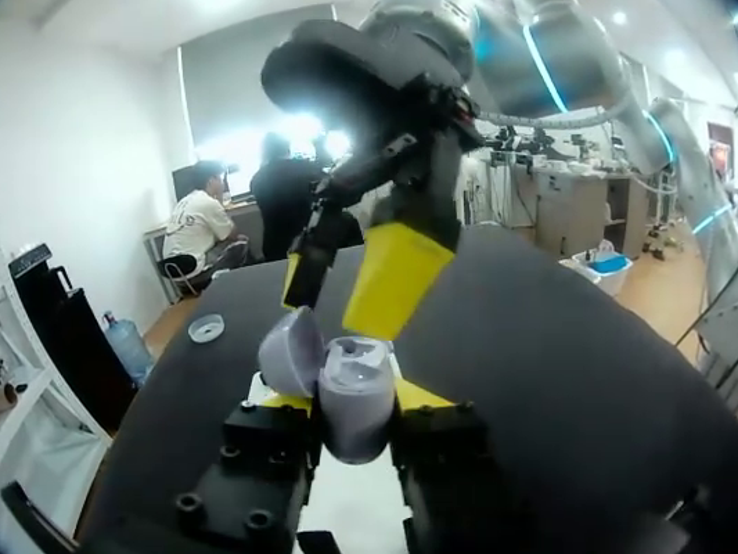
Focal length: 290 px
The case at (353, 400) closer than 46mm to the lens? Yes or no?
No.

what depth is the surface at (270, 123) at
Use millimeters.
2227mm.

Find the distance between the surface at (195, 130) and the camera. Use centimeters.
214.2cm.

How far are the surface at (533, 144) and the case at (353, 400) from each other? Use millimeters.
2136mm.

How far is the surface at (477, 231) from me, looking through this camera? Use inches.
24.8in.

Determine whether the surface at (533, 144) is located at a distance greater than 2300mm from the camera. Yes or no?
No.

